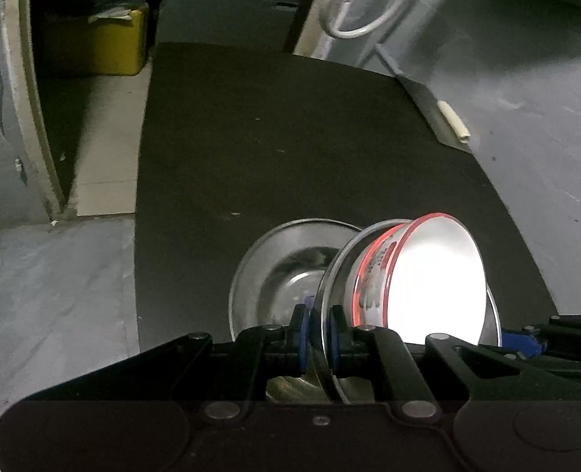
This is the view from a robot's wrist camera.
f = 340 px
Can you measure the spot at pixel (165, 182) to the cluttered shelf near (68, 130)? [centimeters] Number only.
cluttered shelf not visible
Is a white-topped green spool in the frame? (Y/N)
N
How far away from the viewer does the spot at pixel (426, 323) sit? [centimeters] Number only.
16.2
How distant is the spot at pixel (215, 267) from the steel bowl near (333, 282)? [centimeters] Number only.
12.8
How far back from the lens is the spot at pixel (207, 183)? [centimeters] Number only.
29.0
Give me the range from the camera to the table near (273, 147). [centimeters] Number only.
34.0
